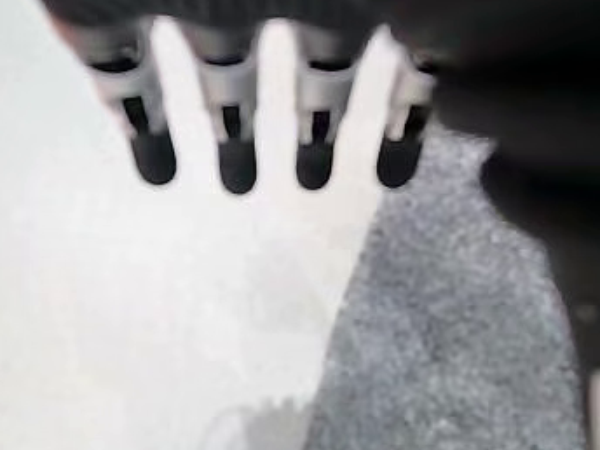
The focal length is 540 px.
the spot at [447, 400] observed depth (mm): 594
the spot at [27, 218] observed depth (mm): 787
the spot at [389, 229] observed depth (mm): 703
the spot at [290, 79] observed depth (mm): 828
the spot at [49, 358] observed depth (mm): 680
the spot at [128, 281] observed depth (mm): 716
